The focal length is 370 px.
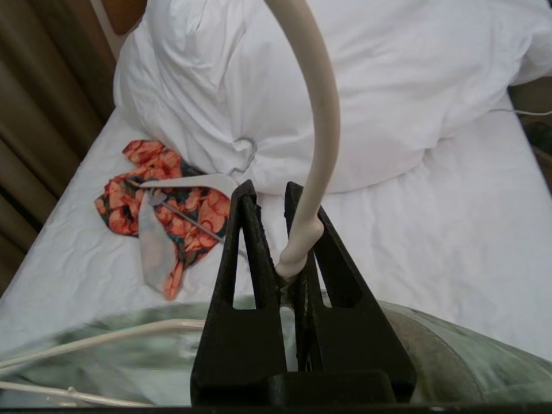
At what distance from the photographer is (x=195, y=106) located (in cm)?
85.8

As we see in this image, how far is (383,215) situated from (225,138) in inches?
15.22

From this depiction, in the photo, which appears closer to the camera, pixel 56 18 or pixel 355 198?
pixel 355 198

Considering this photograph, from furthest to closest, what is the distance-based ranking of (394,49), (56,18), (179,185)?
(56,18) > (179,185) > (394,49)

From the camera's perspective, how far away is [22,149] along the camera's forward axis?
4.819 ft

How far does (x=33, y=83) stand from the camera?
1.551 m

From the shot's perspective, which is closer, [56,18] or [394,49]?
[394,49]

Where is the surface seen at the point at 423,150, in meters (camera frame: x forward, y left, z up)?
(0.816, -0.313, 0.121)

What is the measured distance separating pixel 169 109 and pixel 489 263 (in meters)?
0.788

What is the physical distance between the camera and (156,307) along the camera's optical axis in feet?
2.454

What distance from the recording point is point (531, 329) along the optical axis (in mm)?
614

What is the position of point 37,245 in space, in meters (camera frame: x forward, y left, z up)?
(0.901, 0.617, -0.100)

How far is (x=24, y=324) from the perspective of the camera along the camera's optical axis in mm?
767

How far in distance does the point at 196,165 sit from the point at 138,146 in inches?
8.96

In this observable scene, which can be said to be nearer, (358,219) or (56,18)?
(358,219)

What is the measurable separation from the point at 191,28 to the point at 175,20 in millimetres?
50

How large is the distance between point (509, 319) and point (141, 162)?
34.52 inches

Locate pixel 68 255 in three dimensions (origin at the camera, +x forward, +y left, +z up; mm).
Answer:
(864, 509, -118)

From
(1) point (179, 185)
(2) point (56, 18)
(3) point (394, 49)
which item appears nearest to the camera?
(3) point (394, 49)

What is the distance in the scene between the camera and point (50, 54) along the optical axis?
5.234ft

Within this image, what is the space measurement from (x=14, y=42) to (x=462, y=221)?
1.763 meters

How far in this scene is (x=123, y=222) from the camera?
871 mm

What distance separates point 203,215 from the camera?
0.855 m
